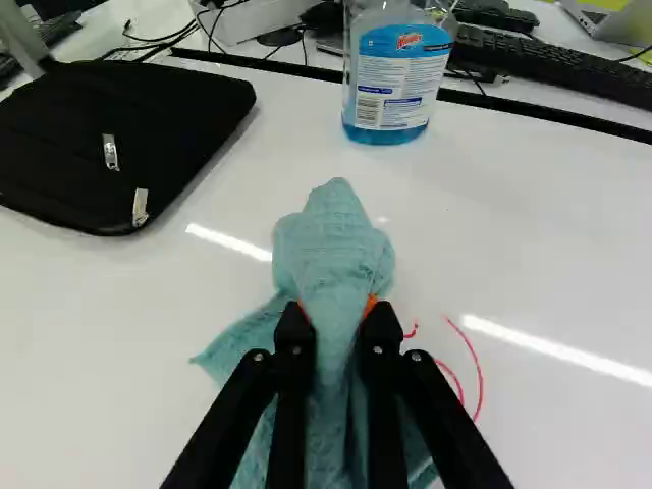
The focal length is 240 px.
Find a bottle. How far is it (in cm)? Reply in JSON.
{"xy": [397, 40], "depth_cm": 22.3}
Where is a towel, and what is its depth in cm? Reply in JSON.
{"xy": [333, 260], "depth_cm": 16.6}
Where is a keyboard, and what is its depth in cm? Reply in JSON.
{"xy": [512, 55], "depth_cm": 37.5}
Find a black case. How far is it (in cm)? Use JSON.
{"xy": [168, 117], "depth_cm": 27.6}
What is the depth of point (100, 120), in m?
0.252
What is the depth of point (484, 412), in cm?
16.8
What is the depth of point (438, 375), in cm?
11.3
